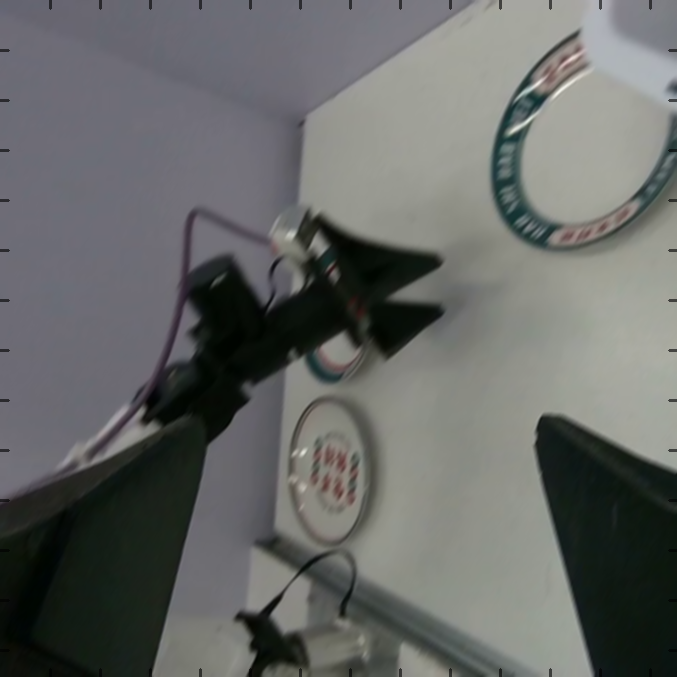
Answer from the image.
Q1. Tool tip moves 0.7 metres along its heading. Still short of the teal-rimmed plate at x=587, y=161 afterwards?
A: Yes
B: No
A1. B: No

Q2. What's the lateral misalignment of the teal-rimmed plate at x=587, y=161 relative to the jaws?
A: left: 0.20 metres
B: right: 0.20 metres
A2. B: right: 0.20 metres

